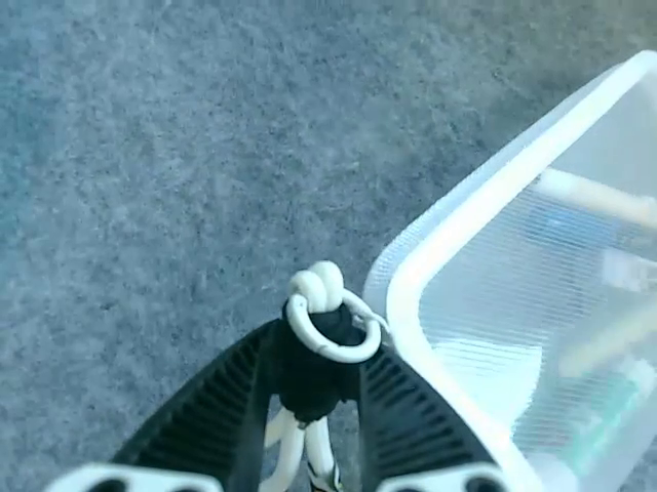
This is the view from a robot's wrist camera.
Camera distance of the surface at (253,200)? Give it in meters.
About 0.215 meters
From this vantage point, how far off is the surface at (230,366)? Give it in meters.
About 0.103 meters
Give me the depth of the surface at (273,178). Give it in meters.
About 0.222 meters
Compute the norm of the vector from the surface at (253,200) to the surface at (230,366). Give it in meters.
About 0.123 meters
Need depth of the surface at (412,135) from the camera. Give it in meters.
About 0.250 meters
